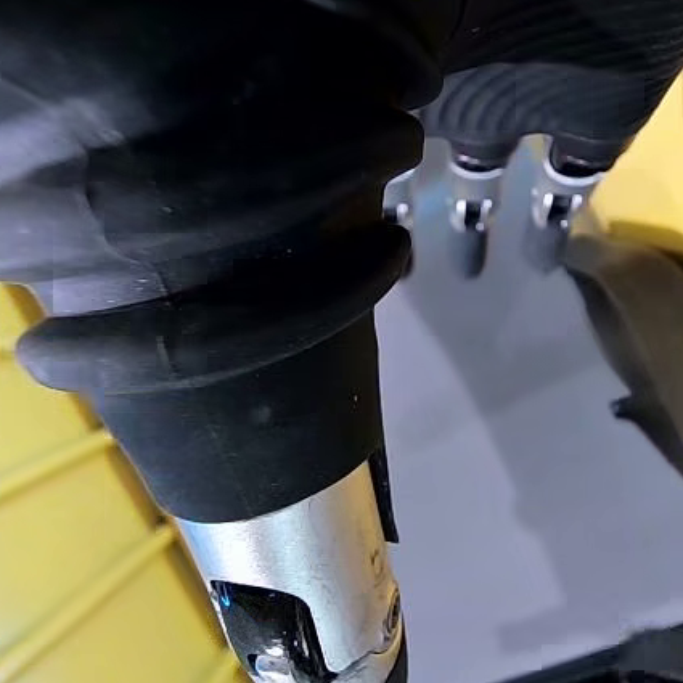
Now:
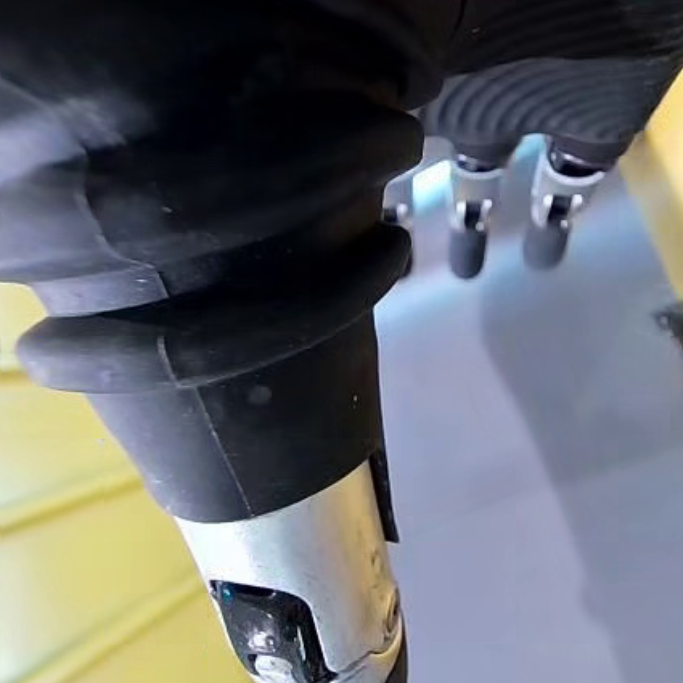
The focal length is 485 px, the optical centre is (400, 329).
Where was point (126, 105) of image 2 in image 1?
on the gripper
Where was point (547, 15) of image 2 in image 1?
on the gripper
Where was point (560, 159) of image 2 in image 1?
on the gripper
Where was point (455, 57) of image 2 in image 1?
on the gripper
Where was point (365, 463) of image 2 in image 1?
on the gripper
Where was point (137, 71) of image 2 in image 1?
on the gripper
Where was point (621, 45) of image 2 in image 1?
on the gripper
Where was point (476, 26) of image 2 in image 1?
on the gripper
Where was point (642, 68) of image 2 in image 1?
on the gripper
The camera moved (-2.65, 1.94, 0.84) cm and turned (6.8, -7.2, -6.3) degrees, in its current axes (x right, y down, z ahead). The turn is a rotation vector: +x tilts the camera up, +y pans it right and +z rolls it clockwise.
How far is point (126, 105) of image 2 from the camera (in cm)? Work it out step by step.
In image 1: it moves with the camera, so can't triangulate
Depth ≈ 4.4 cm
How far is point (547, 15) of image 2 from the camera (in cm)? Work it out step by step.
In image 1: it moves with the camera, so can't triangulate
Depth ≈ 6.0 cm
